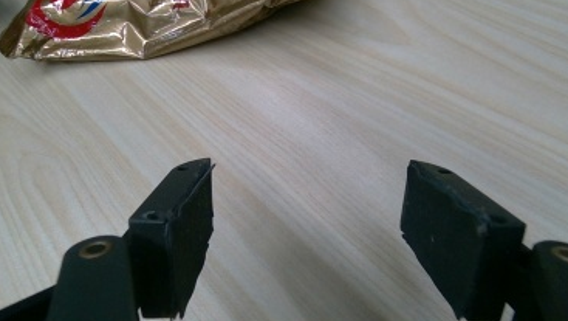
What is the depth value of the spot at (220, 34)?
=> 17.7 cm, roughly.
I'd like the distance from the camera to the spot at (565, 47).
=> 14.7 cm, roughly.
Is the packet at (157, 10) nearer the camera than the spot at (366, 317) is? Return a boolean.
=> false
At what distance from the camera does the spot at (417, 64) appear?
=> Its depth is about 15.5 cm.
